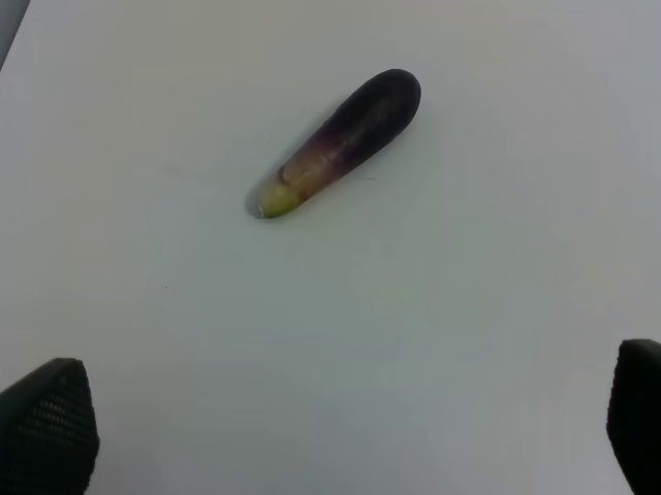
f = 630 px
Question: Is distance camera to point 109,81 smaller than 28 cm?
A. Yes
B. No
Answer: B

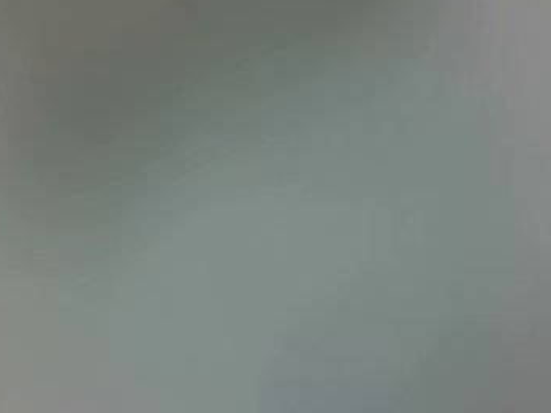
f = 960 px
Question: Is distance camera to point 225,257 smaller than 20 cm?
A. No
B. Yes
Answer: A

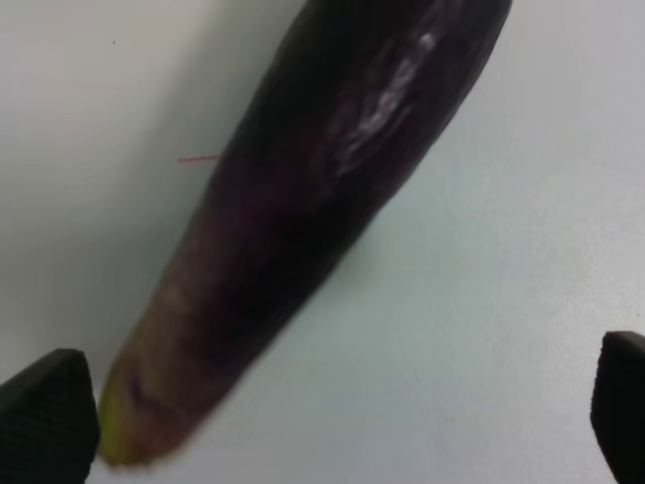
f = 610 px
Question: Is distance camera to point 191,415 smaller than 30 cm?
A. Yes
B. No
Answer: A

